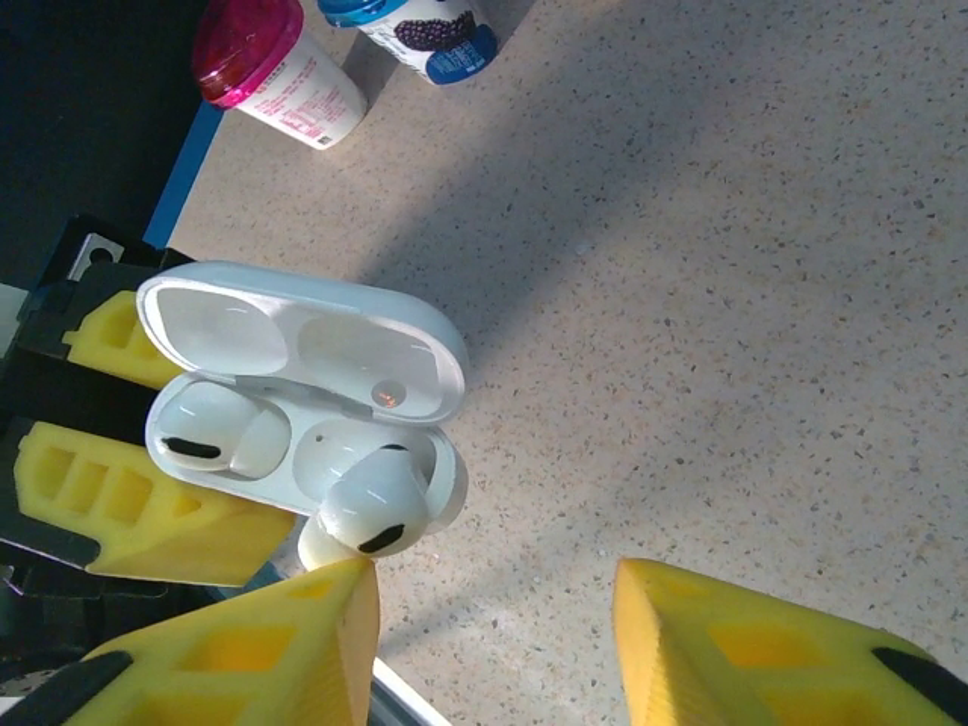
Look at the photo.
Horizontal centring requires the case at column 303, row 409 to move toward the right.
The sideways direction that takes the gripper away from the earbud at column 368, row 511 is right.
